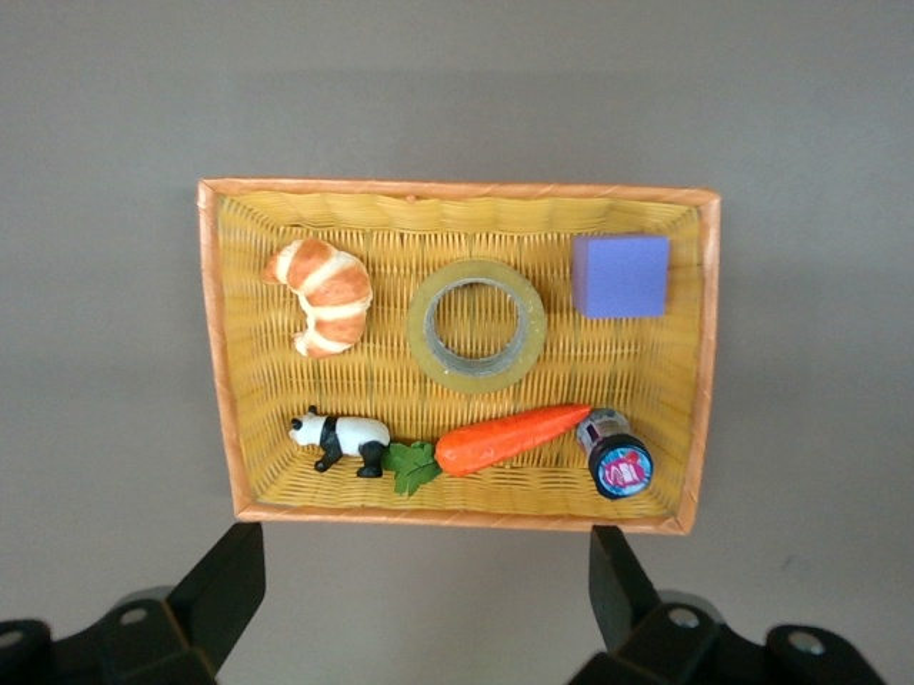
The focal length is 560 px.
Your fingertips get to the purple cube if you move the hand 12.8 centimetres to the right, 9.9 centimetres up and 26.5 centimetres forward.
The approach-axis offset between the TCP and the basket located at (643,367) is 33.5 centimetres.
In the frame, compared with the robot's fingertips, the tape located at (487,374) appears higher.
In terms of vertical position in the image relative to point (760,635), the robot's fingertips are further up.
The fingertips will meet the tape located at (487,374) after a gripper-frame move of 3.1 centimetres to the right, 1.5 centimetres up and 29.6 centimetres forward.
